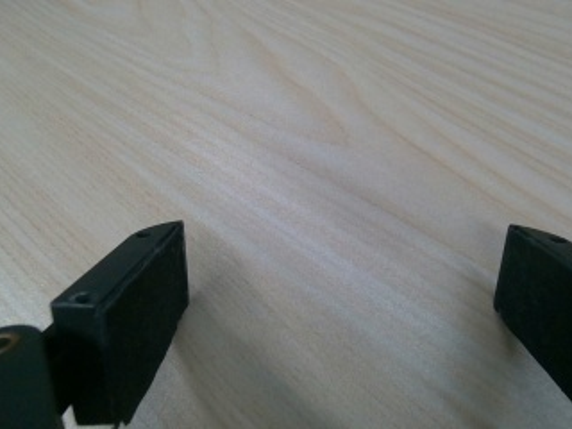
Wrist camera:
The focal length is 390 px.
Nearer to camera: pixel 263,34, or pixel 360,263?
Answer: pixel 360,263
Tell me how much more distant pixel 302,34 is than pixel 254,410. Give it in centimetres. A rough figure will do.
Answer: 6
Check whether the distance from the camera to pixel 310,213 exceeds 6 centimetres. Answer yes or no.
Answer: yes
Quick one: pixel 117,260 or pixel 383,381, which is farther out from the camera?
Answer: pixel 383,381
